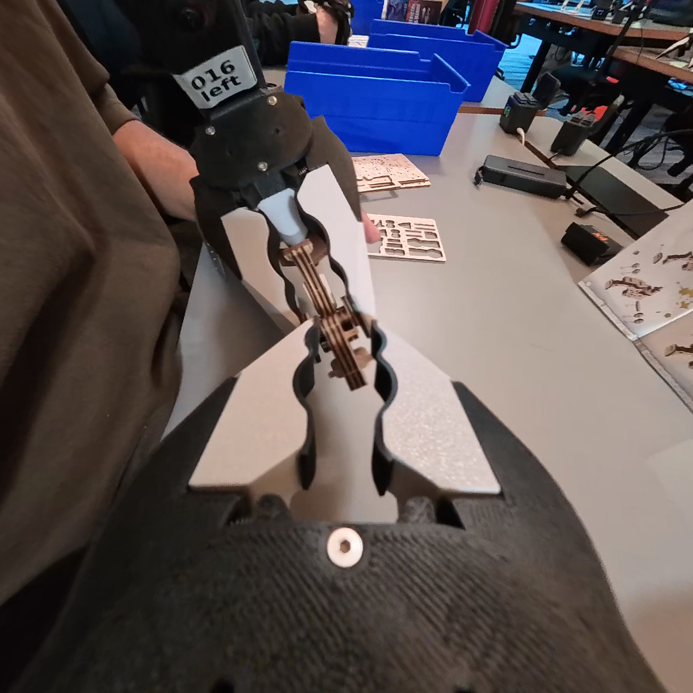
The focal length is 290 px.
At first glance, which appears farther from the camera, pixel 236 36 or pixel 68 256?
pixel 68 256

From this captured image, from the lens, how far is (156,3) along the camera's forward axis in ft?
0.356

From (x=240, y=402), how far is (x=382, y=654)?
63 mm

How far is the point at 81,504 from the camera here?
15.9 centimetres

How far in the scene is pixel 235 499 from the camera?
0.061m

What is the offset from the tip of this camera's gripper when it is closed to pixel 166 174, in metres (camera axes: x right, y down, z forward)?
(-0.177, -0.156, 0.134)

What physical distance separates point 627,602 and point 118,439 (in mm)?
315

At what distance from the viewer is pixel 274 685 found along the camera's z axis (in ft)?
0.121

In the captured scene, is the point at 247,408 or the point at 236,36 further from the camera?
the point at 236,36

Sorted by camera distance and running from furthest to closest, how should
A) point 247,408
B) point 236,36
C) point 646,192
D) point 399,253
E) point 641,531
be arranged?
point 646,192 → point 399,253 → point 641,531 → point 236,36 → point 247,408

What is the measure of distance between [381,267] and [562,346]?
0.200 meters

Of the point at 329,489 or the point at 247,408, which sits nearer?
the point at 247,408

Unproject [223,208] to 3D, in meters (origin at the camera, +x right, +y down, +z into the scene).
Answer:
(-0.072, -0.081, 0.172)

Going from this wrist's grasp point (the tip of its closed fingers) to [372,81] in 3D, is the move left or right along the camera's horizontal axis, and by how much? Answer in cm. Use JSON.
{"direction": "right", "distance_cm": 3.8}

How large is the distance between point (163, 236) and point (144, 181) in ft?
0.311

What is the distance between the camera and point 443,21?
3.262 meters

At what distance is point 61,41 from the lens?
216 millimetres

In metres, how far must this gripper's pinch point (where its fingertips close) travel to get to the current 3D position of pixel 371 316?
0.015

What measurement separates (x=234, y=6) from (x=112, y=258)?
0.573 ft

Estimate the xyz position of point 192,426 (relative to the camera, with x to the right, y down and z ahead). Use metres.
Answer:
(-0.041, 0.021, 0.077)

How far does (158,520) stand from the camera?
57mm

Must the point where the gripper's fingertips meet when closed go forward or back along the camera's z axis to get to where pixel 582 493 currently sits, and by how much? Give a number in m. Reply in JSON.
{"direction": "forward", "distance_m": 0.053}

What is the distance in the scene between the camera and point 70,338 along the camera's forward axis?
17.6 centimetres

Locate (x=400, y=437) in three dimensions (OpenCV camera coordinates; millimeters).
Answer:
(14, 23, 74)

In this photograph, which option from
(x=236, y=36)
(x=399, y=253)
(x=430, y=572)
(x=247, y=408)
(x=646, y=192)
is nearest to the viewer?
(x=430, y=572)

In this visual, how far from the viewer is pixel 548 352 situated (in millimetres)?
279
